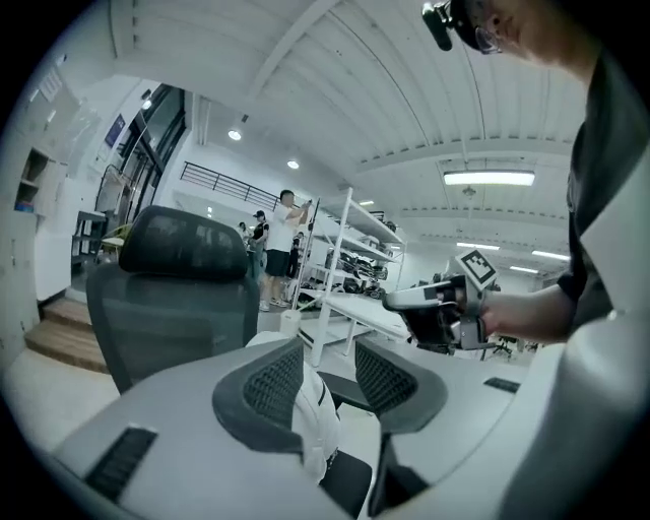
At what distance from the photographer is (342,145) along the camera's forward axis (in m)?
2.090

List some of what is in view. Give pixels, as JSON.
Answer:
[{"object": "bag", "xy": [316, 406]}]

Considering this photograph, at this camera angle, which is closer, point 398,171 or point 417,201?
point 398,171

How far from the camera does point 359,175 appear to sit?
254.4 cm

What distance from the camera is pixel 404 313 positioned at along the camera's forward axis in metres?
0.221

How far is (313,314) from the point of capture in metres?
2.509

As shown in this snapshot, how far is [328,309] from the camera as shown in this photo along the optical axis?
1496 mm

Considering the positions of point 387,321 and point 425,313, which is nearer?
point 425,313

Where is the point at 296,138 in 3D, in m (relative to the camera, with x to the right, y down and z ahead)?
(-0.471, -1.840, 1.922)

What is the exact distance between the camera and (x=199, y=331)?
350mm

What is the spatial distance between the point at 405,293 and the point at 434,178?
3.015 metres

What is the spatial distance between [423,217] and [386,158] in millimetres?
2061

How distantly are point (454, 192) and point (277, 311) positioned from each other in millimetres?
3878

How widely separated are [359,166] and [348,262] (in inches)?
70.78

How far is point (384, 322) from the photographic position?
106.5 cm

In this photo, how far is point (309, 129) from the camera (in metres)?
1.849

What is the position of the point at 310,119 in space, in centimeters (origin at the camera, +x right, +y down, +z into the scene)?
(-23.4, -194.5, 165.2)

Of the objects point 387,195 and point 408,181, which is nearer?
point 408,181
